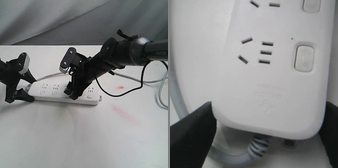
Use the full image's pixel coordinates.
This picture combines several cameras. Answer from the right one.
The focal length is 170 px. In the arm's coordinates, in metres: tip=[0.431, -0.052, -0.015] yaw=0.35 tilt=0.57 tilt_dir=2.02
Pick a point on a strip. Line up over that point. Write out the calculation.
Strip: pixel (272, 90)
Where the gripper would land: (269, 121)
Gap right in the picture ~ 0.002 m
Gap up in the picture ~ 0.018 m
Picture right, in the arm's axes = (cos(yaw), sin(yaw)) = (cos(0.35), sin(0.35)) = (0.939, 0.343)
Picture up, in the arm's axes = (-sin(yaw), cos(yaw)) = (-0.343, 0.939)
Move = gap right * picture right + gap up * picture up = 0.002 * (0.939, 0.343) + 0.018 * (-0.343, 0.939) = (-0.004, 0.018) m
Goal = tip + move = (0.431, -0.052) + (-0.004, 0.018) = (0.427, -0.034) m
Distance to move = sqrt((-0.004)**2 + 0.018**2) = 0.018 m
Already lined up (within 0.02 m)? 0.018 < 0.02, so yes
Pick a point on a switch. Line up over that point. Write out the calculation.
Switch: pixel (304, 58)
Where the gripper would land: (269, 121)
Gap right in the picture ~ 0.021 m
Gap up in the picture ~ 0.037 m
Picture right, in the arm's axes = (cos(yaw), sin(yaw)) = (cos(0.35), sin(0.35)) = (0.939, 0.343)
Picture up, in the arm's axes = (-sin(yaw), cos(yaw)) = (-0.343, 0.939)
Move = gap right * picture right + gap up * picture up = 0.021 * (0.939, 0.343) + 0.037 * (-0.343, 0.939) = (0.007, 0.042) m
Goal = tip + move = (0.431, -0.052) + (0.007, 0.042) = (0.438, -0.010) m
Distance to move = sqrt(0.007**2 + 0.042**2) = 0.043 m
Already lined up (within 0.02 m)? 0.043 >= 0.02, so no
